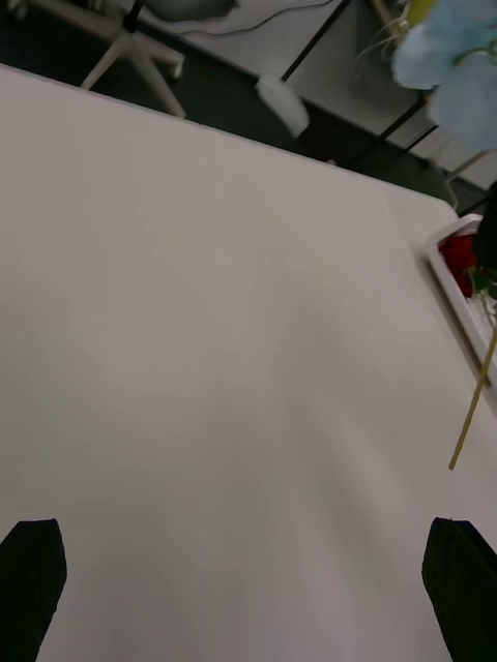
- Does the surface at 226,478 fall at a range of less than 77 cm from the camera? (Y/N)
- Y.
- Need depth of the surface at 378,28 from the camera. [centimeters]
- Approximately 224.4 cm.
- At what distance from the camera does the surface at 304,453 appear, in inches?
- Approximately 17.3 in.
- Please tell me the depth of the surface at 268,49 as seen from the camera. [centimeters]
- Approximately 219.6 cm.
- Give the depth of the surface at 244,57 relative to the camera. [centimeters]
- Approximately 220.1 cm.
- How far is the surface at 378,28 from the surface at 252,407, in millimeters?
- Approximately 2649 mm.
